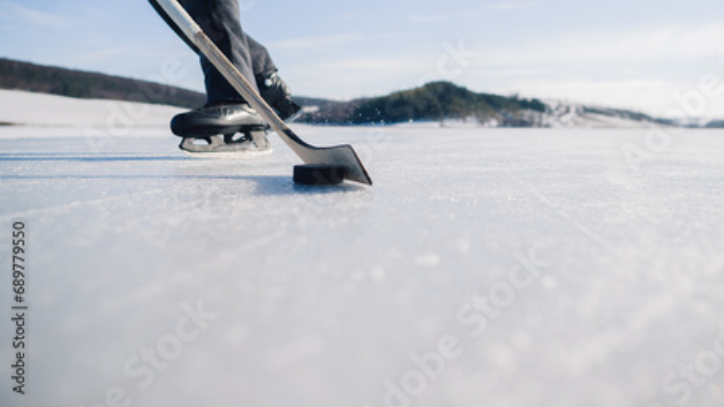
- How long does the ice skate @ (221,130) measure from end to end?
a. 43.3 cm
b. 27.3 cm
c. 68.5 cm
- b
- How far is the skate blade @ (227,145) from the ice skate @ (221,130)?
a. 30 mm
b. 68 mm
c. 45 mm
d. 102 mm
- d
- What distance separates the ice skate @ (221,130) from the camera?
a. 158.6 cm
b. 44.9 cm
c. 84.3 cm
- a
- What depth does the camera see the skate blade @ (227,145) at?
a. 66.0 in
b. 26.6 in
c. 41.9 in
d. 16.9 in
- a
